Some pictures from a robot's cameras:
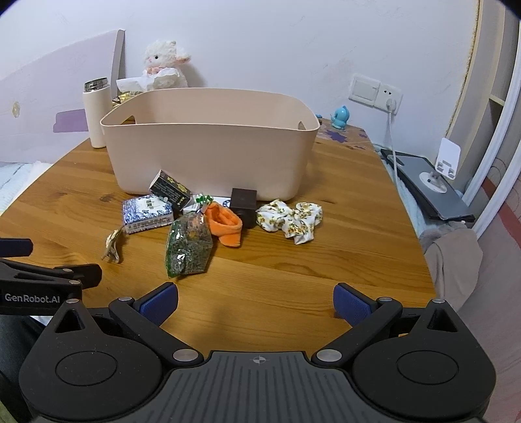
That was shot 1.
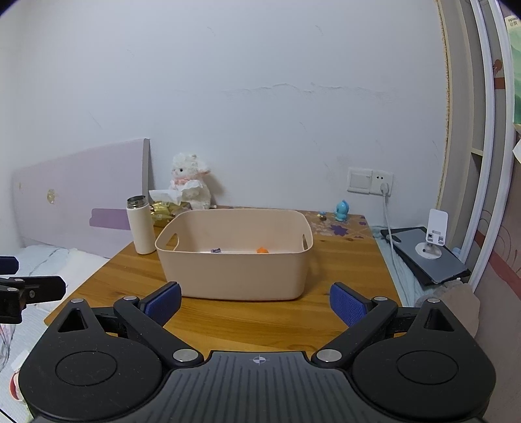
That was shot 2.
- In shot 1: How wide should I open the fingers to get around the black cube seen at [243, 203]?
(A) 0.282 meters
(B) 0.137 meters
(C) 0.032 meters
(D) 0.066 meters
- (C)
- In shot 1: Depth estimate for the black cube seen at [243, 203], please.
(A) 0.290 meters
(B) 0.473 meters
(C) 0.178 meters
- (A)
